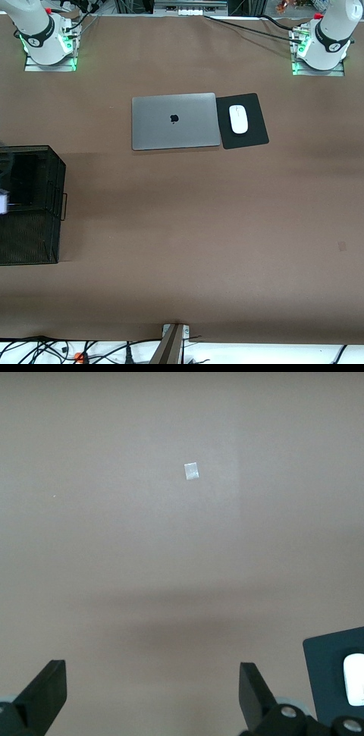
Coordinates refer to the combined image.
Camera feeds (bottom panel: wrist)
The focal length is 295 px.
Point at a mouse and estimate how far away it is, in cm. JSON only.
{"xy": [359, 678], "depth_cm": 58.2}
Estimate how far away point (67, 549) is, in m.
0.60
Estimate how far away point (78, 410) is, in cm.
56.8
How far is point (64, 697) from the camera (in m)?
0.15
